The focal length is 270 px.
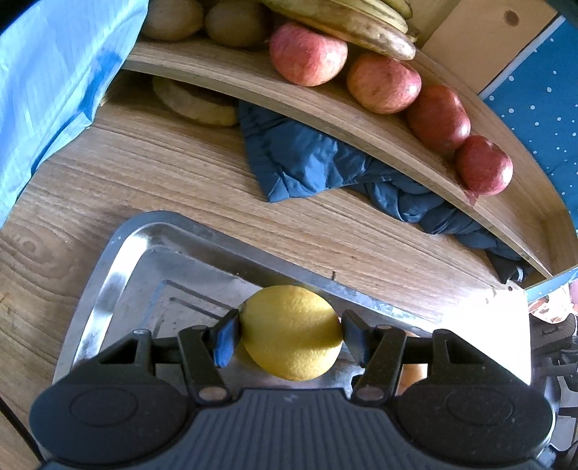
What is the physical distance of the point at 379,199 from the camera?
0.810 ft

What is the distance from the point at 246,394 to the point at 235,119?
0.228 meters

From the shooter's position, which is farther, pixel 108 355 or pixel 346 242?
pixel 346 242

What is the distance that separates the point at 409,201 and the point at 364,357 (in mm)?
197

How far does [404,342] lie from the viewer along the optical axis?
8.3 cm

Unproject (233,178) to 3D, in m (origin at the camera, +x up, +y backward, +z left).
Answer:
(0.060, -0.212, 0.047)

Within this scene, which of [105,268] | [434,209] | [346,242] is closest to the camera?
[105,268]

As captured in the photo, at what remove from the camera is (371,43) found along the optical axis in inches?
5.50

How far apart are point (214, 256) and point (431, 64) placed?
27.2cm

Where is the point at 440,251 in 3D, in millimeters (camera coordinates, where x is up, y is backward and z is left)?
(-1, -269, -172)

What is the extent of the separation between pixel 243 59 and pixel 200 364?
0.230 metres

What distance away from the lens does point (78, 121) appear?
0.165 meters

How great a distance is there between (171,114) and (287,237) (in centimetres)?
16.6

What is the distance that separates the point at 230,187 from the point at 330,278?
10.9 centimetres

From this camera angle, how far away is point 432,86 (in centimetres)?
18.8

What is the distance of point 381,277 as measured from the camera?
226mm

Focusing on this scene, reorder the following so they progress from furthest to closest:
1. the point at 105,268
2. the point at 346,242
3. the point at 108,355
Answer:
1. the point at 346,242
2. the point at 105,268
3. the point at 108,355

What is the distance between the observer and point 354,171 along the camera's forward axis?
221 millimetres

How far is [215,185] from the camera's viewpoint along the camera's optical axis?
0.204m

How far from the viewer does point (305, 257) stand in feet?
0.681

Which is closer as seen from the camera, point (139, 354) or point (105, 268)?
point (139, 354)

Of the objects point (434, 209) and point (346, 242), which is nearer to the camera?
point (346, 242)

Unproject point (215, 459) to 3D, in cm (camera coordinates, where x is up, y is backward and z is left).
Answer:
(-4.2, -3.9, 1.5)
